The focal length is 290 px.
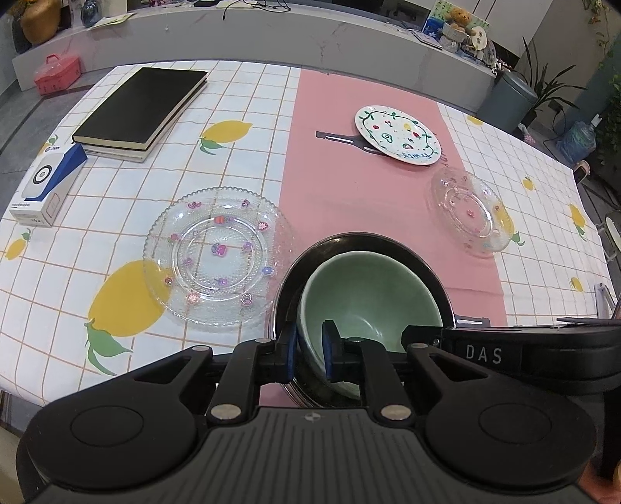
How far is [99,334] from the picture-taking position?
20.9cm

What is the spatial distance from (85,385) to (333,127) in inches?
17.48

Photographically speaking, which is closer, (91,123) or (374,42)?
(91,123)

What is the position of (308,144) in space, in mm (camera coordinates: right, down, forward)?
(-4, -154, 368)

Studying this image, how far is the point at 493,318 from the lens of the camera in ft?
0.973

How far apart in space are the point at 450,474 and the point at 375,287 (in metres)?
0.156

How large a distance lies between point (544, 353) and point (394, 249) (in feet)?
0.455

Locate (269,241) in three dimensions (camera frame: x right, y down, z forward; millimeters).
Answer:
(-41, -18, 287)

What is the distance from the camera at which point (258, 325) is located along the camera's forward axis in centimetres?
24.7

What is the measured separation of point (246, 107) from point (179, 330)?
1.093ft

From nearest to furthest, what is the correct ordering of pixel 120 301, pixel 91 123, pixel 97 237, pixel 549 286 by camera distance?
pixel 120 301 → pixel 97 237 → pixel 91 123 → pixel 549 286

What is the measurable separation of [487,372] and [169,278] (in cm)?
25.6

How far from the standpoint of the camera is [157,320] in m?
0.230

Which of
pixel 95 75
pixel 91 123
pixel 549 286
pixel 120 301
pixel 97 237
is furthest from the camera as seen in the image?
pixel 95 75

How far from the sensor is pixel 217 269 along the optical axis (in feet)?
0.858

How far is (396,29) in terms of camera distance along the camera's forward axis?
115.0 cm

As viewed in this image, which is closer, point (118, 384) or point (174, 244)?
point (118, 384)

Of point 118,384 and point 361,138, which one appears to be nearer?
point 118,384

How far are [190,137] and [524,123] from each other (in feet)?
6.486

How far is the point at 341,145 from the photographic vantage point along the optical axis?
38.0 cm

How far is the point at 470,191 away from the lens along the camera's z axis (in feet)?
1.283

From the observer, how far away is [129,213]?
0.271 metres

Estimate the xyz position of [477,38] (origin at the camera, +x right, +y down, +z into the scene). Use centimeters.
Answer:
(95.2, -127.0, 109.4)
